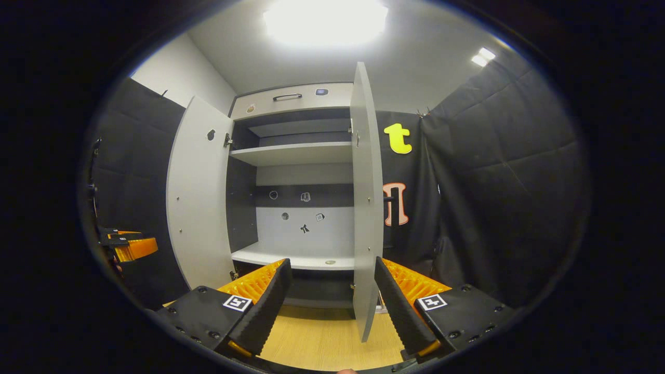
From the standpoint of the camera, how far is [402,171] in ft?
3.321

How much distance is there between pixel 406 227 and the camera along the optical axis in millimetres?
973

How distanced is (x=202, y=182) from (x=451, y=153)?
1.155m

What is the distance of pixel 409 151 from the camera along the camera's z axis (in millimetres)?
1025

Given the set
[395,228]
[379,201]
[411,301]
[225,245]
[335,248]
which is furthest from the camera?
[395,228]

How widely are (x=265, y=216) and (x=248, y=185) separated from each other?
0.189 m

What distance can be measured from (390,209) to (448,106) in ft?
2.725

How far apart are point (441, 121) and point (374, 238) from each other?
3.316 feet

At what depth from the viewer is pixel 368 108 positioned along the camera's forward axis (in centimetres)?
25.4

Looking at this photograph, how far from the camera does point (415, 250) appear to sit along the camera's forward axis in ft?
3.088

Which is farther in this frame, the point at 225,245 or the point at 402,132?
the point at 402,132

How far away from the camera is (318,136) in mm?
724

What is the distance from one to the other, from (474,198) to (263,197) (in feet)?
3.462

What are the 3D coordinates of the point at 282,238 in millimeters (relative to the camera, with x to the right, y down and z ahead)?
(-241, 253, 740)

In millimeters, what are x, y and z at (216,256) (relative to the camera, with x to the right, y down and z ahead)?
(-401, 254, 432)

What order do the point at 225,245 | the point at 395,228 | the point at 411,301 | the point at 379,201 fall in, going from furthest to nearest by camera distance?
the point at 395,228 → the point at 225,245 → the point at 379,201 → the point at 411,301

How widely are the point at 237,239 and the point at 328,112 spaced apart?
638mm

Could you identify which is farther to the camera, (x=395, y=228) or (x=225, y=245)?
(x=395, y=228)

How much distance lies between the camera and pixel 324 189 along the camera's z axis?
753 mm

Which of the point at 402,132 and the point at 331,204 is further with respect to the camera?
the point at 402,132

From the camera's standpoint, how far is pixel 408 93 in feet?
3.514

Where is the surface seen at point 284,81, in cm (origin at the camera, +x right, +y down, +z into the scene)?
(-49.4, -125.5, 130.2)

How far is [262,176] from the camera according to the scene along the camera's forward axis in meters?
0.760
